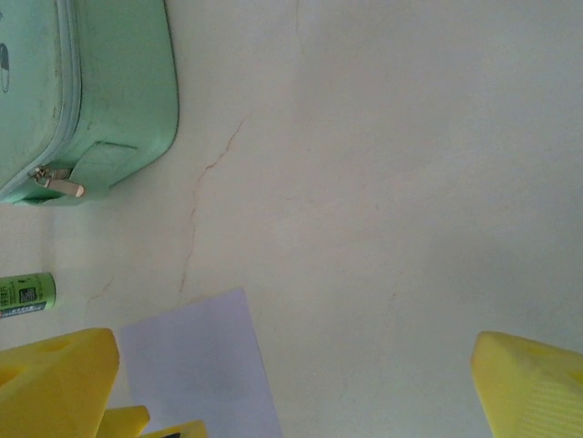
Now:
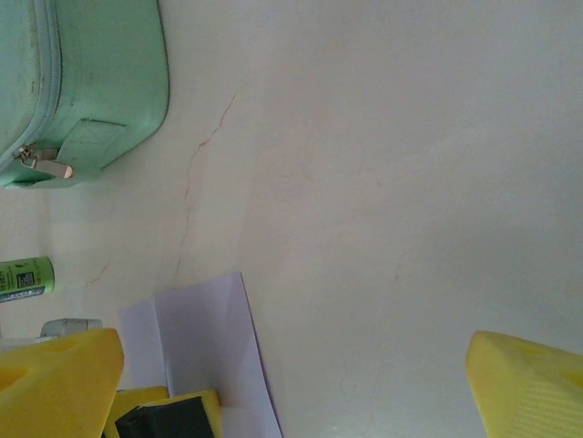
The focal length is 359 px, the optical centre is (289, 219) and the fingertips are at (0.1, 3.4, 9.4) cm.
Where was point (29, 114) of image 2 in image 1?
[48, 137]
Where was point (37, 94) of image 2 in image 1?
[58, 119]
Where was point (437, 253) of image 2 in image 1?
[434, 271]
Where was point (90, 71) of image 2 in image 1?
[107, 98]
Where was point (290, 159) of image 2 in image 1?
[293, 182]
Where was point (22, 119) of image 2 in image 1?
[41, 141]
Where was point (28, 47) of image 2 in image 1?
[52, 77]
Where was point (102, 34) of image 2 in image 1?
[119, 64]
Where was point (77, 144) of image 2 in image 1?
[90, 165]
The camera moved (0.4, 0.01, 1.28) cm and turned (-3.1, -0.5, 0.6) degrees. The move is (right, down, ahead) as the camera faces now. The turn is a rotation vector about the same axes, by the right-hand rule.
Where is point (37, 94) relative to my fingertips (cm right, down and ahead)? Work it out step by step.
Same point in image 1: (58, 119)
Lens distortion: small
With the camera's turn undone = (58, 119) rotated by (3.1, 0.5, -0.6) degrees = (57, 101)
Disparity in x = 57 - 37 = 20 px
Pixels from centre = 57 - 289 = -232 px
Depth = (focal length * move right - pixels from centre * move ahead) / disparity = (359 * 0.4 - (-232) * 1.28) / 20 = (143.6 - (-296.96)) / 20 = 440.56 / 20 = 22.0 cm
Right of the camera: about -15.6 cm
Down from the camera: about -7.8 cm
From the fingertips = (right, down, depth) - fingertips = (-15.6, -7.8, 22.0) - (0.1, 3.4, 9.4) = (-15.7, -11.2, 12.6) cm
If I closed now, would that point be between the fingertips? no
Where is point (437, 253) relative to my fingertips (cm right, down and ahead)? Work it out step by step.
Same point in image 1: (434, 271)
Lens distortion: small
With the camera's turn undone = (434, 271) rotated by (3.1, 0.5, -0.6) degrees = (437, 250)
Disparity in y = 250 - 253 = -3 px, too small to triangulate
Depth: about 16.2 cm
Right of the camera = (x - centre x) * depth / focal length = (437 - 289) * 16.2 / 359 = 6.7 cm
Down from the camera = (y - centre y) * depth / focal length = (253 - 219) * 16.2 / 359 = 1.5 cm
From the fingertips = (right, down, depth) - fingertips = (6.7, 1.5, 16.2) - (0.1, 3.4, 9.4) = (6.6, -1.9, 6.8) cm
If I closed now, would that point be between the fingertips? no
